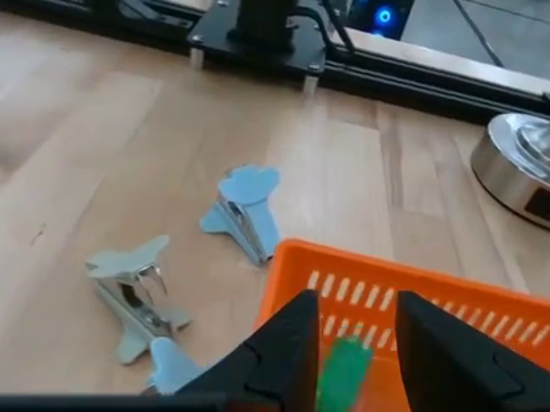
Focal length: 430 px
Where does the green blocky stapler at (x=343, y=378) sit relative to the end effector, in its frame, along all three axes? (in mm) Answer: 1 mm to the left, 68 mm down and 59 mm forward to get there.
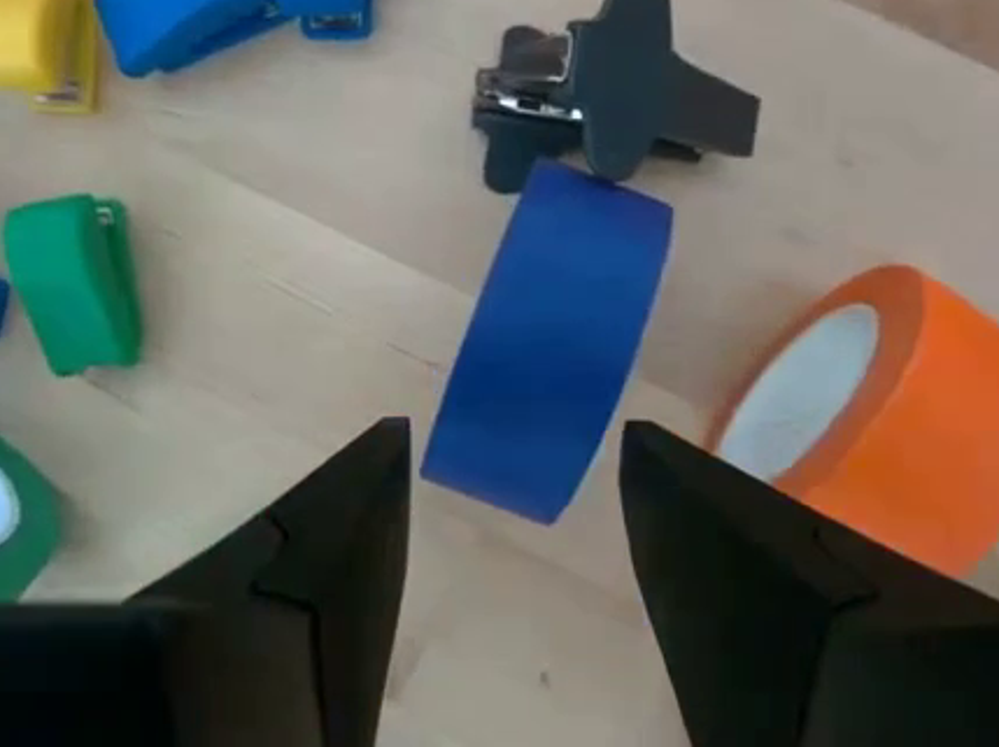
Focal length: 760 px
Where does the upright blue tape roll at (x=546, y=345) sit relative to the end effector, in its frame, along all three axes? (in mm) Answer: 3 mm to the right, 14 mm up and 7 mm forward to get there.
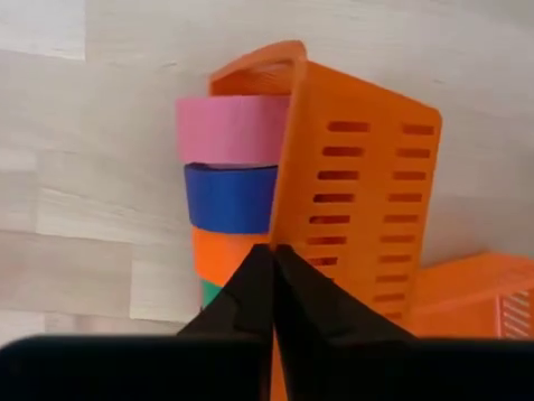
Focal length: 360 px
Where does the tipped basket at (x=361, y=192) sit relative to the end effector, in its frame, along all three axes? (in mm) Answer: 27 mm to the right, 19 mm up and 11 mm forward to get there.
